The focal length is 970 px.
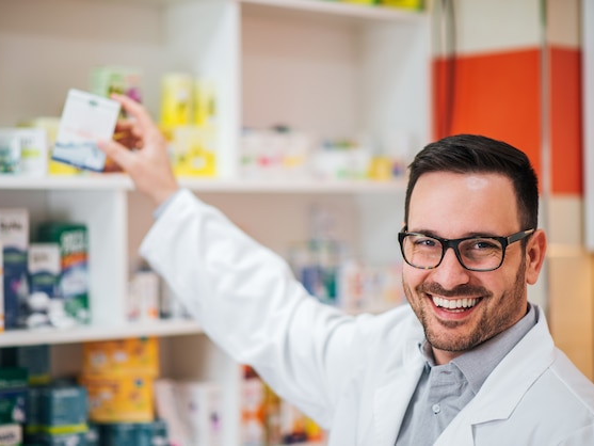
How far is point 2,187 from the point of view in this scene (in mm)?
2944

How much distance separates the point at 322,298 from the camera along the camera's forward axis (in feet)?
11.8

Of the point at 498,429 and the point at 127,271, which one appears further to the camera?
the point at 127,271

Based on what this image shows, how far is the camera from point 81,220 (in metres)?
3.15

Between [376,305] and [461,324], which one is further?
[376,305]

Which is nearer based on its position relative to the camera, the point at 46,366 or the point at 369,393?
the point at 369,393

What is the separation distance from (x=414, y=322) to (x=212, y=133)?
129 cm

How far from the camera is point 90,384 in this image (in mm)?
3138

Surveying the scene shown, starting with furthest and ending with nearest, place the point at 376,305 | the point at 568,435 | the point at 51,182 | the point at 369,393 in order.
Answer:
1. the point at 376,305
2. the point at 51,182
3. the point at 369,393
4. the point at 568,435

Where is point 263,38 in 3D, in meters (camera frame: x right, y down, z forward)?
(-0.13, -0.73, 3.83)

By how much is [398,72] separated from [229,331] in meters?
1.73

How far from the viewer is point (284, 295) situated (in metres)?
2.56

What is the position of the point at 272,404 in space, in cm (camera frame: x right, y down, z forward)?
(-9, 66, 352)

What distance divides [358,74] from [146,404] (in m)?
1.75

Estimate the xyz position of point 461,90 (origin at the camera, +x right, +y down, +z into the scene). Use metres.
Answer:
(0.64, -0.52, 3.78)

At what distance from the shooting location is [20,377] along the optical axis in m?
2.93

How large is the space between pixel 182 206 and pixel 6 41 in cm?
106

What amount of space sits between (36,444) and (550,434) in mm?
1777

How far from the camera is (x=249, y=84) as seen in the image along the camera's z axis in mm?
3797

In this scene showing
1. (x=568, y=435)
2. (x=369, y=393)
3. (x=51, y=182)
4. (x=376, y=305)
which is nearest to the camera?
(x=568, y=435)

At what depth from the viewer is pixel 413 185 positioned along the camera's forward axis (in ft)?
6.77

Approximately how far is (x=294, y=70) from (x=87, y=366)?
1506 mm

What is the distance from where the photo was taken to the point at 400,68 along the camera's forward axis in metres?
3.91
